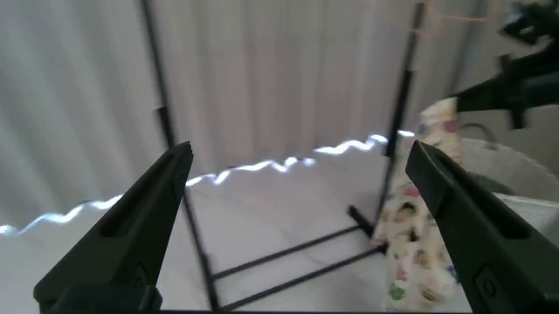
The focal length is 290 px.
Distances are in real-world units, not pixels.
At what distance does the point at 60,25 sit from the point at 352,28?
1.305m

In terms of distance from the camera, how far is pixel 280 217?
1.383 metres

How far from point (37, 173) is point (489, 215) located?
1.635 meters

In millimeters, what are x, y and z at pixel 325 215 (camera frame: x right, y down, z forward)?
(233, 281, 1396)

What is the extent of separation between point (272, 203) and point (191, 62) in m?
0.788

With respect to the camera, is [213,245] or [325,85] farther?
[325,85]

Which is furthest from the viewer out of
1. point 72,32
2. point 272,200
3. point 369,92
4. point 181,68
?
point 369,92

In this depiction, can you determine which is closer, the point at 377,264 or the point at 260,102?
the point at 377,264

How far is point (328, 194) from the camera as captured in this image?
152.7 centimetres

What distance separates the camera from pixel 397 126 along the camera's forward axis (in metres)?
0.957

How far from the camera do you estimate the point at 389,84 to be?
180.9 centimetres

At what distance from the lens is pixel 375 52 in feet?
5.365

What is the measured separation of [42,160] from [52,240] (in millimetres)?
365

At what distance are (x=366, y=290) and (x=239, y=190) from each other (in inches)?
31.89

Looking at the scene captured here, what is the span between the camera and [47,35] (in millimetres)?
1057

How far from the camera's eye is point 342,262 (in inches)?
44.94

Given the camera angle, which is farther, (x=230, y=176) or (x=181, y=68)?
(x=230, y=176)

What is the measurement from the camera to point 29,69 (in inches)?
42.92

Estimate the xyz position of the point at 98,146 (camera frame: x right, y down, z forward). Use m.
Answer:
(-0.854, -0.052, 1.339)

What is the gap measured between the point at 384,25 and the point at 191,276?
158.7 cm

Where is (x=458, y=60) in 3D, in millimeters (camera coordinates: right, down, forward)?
(1130, -612, 1765)

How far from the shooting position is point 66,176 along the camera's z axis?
1352mm

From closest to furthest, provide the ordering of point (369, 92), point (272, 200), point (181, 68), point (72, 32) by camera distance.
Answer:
point (72, 32)
point (181, 68)
point (272, 200)
point (369, 92)
